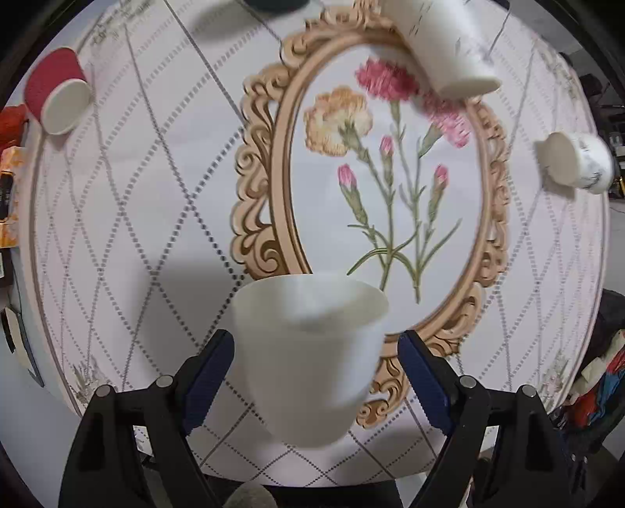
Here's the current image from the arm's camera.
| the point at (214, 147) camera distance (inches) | 6 |
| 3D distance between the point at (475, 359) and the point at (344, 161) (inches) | 9 |
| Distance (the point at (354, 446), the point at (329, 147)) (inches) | 11 |
